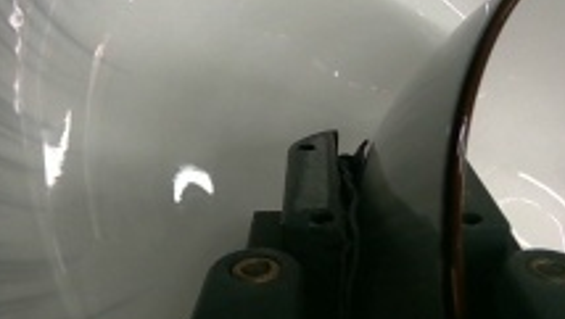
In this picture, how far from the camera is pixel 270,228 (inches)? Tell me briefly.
Somewhere near 3.5 inches.
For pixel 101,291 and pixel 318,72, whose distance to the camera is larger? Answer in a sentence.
I think pixel 318,72.
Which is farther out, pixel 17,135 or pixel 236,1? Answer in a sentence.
Pixel 236,1 sits farther back.
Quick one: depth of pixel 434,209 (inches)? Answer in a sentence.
The depth is 3.0 inches.
